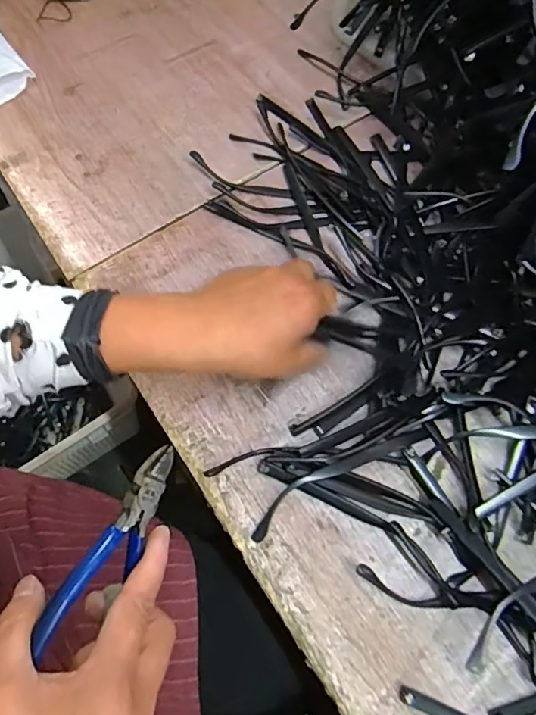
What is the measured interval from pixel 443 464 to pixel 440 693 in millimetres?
127

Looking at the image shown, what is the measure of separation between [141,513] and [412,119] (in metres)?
0.41

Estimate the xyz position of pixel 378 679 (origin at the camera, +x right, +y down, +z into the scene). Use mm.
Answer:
(57, 178, 347)

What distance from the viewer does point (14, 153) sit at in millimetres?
417

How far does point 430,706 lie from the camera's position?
347 millimetres

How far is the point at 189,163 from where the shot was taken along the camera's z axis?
43.8 centimetres

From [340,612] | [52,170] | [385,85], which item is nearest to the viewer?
[340,612]

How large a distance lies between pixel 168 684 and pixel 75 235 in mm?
334

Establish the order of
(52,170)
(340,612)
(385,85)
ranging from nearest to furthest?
(340,612), (52,170), (385,85)

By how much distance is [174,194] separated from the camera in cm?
42.6

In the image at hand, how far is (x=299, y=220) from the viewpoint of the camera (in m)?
0.43

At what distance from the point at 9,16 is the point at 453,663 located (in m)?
0.66

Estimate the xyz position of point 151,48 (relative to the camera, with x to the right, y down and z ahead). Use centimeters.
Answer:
(-12.1, -31.8, 47.8)

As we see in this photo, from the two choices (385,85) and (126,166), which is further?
(385,85)

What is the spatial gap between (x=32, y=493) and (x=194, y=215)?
26.5 centimetres

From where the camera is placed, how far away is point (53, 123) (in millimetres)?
431

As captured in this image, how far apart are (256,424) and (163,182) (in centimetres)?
21.9

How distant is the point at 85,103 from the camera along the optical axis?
448mm

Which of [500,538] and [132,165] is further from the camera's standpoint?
[132,165]

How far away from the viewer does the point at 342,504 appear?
0.37 m

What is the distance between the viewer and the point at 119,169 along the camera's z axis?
1.405 ft

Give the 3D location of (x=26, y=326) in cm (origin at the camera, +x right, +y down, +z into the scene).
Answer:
(-13.7, -2.0, 27.6)
